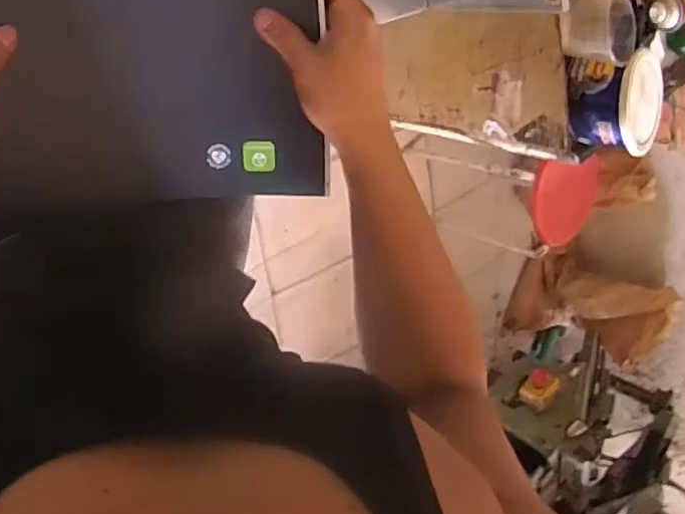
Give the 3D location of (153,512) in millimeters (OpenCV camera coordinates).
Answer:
(-54, 85, 184)

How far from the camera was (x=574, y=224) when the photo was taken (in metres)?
1.547

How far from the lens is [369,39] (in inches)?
16.90

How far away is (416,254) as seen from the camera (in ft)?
1.439

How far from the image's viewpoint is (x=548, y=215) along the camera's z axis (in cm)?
144.9

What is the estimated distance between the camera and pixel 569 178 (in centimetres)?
149.0

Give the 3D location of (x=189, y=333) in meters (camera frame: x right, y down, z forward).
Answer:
(-0.121, 0.063, 0.493)

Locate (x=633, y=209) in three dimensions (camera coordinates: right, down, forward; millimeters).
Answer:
(878, -91, 1694)

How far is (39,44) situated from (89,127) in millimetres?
72

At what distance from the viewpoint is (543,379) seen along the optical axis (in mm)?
1364

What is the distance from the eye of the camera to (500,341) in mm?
2084

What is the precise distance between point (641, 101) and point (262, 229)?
105.3 centimetres

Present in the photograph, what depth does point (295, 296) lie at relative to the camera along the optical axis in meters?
1.529

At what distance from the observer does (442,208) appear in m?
1.768
